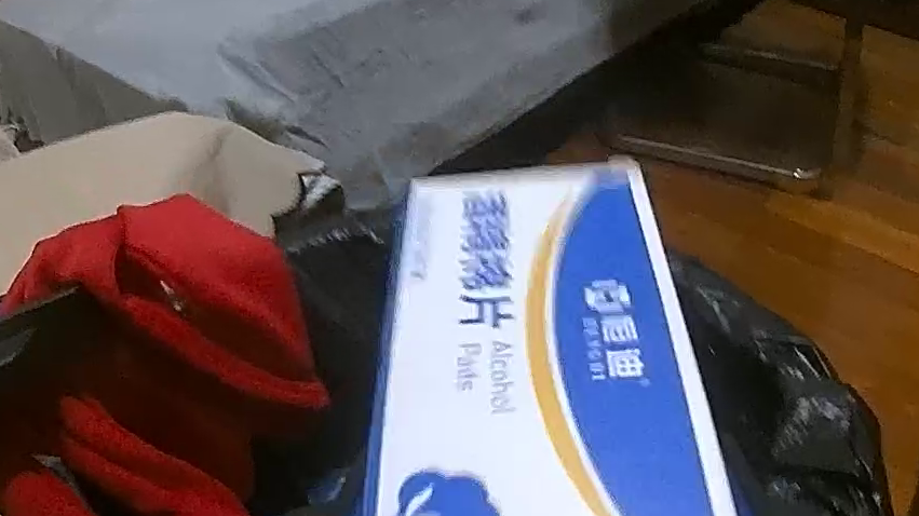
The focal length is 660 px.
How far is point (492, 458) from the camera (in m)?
0.096
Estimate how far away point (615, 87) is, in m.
1.410
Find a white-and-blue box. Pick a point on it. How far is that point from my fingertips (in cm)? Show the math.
Where the fingertips would meet: pixel (557, 471), depth ≈ 12.9 cm
White-and-blue box: pixel (545, 503), depth ≈ 9.0 cm
Ahead = object depth - fingertip depth = 9.0 - 12.9 = -3.9 cm
Right of the fingertips ≈ -0.2 cm
Down from the fingertips ≈ -0.6 cm
Straight-line distance = sqrt(ahead^2 + right^2 + down^2) = sqrt((-3.9)^2 + (-0.2)^2 + (-0.6)^2) = 4.0 cm
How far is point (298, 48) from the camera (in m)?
0.733
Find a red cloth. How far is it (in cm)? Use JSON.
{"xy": [198, 366], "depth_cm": 13.8}
